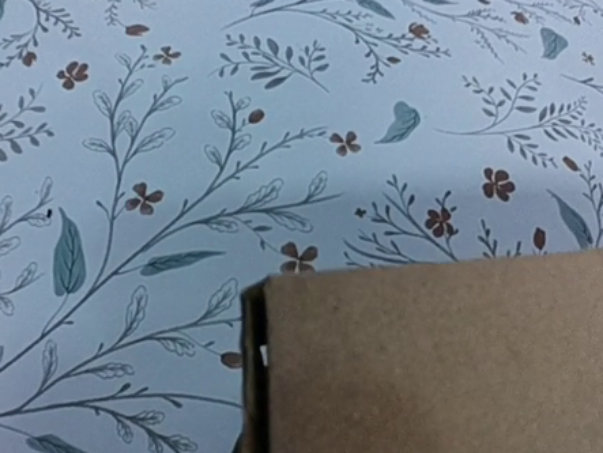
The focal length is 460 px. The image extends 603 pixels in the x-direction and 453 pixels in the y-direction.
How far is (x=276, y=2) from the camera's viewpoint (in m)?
0.22

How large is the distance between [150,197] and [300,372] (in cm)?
13.4

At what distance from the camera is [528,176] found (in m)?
0.19

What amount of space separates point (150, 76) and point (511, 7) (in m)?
0.22

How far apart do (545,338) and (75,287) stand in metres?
0.15

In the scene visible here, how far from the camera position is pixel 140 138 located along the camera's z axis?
0.588 feet

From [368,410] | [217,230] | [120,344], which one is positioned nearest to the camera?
[368,410]

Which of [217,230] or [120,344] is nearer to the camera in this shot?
[120,344]

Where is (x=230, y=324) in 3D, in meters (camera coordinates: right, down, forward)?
(-0.023, 0.033, 0.152)

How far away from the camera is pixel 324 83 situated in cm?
20.0

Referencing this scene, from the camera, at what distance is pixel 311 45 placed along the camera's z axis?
21.0 cm

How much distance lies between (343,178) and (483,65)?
0.11 meters

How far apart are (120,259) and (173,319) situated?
0.03 meters

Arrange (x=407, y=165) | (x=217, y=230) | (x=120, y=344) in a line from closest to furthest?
(x=120, y=344) < (x=217, y=230) < (x=407, y=165)

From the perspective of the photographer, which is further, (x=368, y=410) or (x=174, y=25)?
(x=174, y=25)

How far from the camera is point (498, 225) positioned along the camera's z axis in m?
0.18

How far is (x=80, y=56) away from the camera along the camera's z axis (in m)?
0.20

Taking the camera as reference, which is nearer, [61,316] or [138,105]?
[61,316]

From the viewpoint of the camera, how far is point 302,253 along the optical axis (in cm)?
16.6

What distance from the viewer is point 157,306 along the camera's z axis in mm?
152

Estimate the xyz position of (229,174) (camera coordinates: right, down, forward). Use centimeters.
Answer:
(-2.8, -2.0, 17.6)

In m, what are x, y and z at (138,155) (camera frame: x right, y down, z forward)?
(-0.065, -0.028, 0.176)

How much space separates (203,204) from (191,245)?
1.7 centimetres
